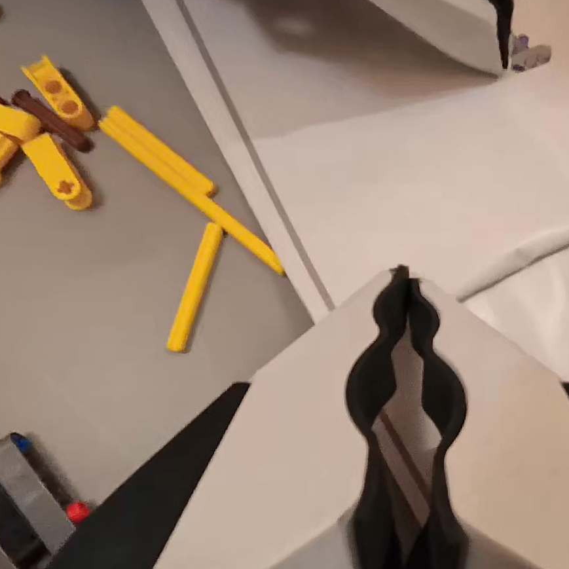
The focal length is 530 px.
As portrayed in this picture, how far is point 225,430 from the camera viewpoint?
89 mm

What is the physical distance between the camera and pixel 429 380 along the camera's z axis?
0.103 meters

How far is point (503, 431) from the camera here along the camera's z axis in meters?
0.077

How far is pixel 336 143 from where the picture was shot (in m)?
0.166

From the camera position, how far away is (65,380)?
16.5 cm

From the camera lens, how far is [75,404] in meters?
0.163

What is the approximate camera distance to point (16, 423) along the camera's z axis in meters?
0.164

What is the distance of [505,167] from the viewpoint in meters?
0.152

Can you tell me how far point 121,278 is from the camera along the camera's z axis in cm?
17.2
